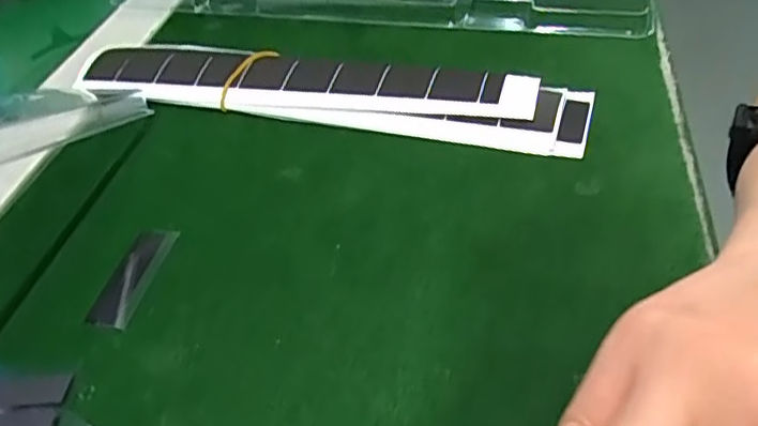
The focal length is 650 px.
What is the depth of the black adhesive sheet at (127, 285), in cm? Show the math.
Endpoints: (160, 230), (104, 326)
Physical size ~ 4.4 cm
Size in pixels = sqrt((160 - 104)**2 + (326 - 230)**2) = 111 px
Depth = focal length * physical size / size in pixels = 650 * 4.4 / 111 = 25.8 cm
